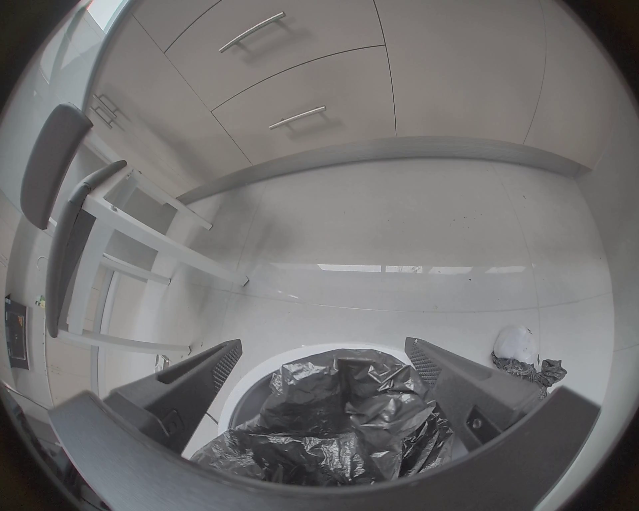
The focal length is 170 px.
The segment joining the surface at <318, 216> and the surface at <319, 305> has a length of 24.6 cm.
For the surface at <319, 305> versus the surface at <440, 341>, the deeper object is the surface at <319, 305>.
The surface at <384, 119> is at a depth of 32.8 cm.
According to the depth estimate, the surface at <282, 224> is 51.9 cm from the camera.
